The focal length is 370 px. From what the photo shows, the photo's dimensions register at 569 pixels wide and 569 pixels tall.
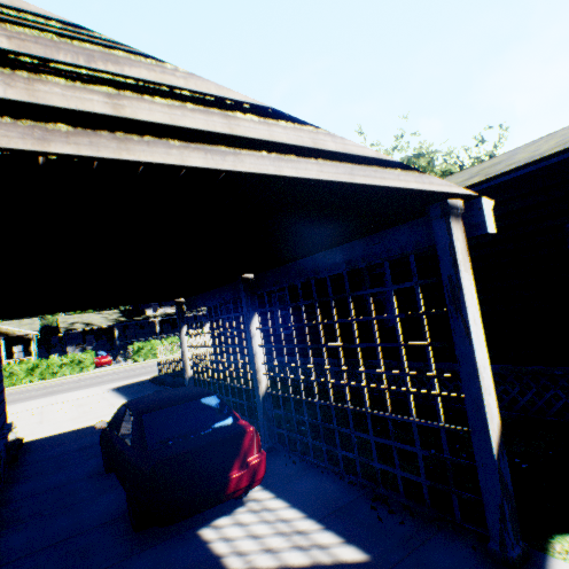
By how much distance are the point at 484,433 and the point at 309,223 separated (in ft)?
9.16

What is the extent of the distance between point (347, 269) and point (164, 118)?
12.0 feet

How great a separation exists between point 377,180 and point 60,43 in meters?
2.26

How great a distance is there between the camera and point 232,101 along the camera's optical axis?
7.77ft

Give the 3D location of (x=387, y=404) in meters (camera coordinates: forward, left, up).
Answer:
(4.93, -1.39, -1.61)

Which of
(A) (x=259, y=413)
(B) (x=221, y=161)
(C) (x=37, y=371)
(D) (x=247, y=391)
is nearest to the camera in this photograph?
(B) (x=221, y=161)

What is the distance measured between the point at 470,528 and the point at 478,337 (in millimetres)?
2162

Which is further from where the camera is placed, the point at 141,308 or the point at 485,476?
the point at 141,308

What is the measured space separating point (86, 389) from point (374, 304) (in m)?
17.9

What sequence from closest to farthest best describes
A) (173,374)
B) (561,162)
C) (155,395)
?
(561,162) → (155,395) → (173,374)

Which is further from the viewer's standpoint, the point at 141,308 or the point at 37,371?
the point at 141,308

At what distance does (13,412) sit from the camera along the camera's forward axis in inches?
696

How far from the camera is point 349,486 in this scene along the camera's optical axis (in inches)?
222

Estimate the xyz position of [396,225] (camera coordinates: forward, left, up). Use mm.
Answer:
(4790, -1477, 779)

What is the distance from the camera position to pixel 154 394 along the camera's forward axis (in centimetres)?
704

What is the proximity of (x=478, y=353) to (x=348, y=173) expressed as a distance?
2.34m

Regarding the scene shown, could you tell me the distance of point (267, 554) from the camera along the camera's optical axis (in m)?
4.37

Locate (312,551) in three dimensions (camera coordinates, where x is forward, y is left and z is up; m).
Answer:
(4.30, -0.34, -3.11)

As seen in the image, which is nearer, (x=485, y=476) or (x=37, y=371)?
(x=485, y=476)

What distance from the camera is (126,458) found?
5529 mm

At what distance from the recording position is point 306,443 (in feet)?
25.0

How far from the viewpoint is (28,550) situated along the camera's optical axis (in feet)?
17.5

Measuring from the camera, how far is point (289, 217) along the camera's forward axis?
3.56 metres
